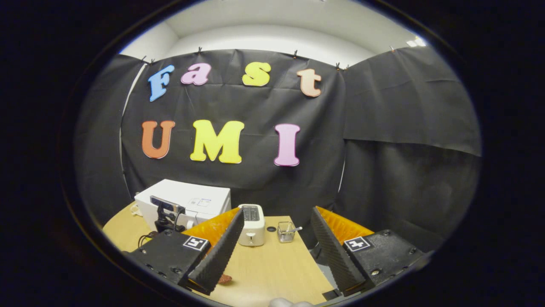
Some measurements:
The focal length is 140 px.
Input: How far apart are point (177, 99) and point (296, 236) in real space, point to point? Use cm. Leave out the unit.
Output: 126.9
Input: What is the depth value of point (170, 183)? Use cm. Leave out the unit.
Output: 57.3
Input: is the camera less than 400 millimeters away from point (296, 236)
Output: nope
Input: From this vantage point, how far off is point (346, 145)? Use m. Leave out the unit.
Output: 0.932
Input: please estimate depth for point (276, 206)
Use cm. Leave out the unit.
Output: 92.3
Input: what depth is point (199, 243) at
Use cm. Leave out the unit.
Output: 6.3
